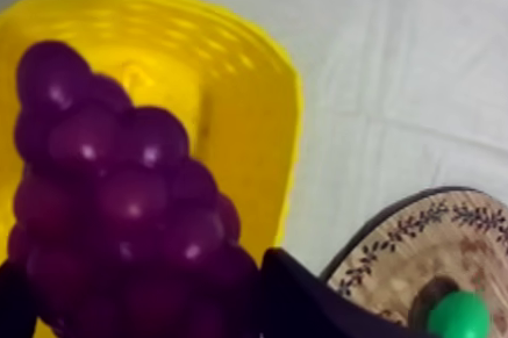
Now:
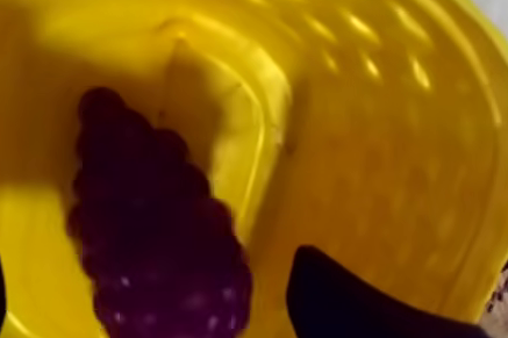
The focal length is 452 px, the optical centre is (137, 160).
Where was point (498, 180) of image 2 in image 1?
[286, 97]
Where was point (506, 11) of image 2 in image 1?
[349, 32]
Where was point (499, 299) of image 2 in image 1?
[397, 239]
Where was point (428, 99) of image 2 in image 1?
[253, 73]
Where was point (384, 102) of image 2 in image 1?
[240, 85]
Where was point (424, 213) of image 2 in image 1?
[263, 131]
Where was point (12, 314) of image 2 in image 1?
hidden
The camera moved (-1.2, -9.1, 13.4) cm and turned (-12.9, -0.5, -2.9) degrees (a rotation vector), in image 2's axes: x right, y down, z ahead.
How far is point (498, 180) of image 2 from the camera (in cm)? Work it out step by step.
In image 1: (286, 97)
Lens distortion: too large to triangulate
Depth by eye ≈ 9.7 cm
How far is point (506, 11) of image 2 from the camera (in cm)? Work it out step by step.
In image 1: (349, 32)
Lens distortion: too large to triangulate
Depth by eye ≈ 17.5 cm
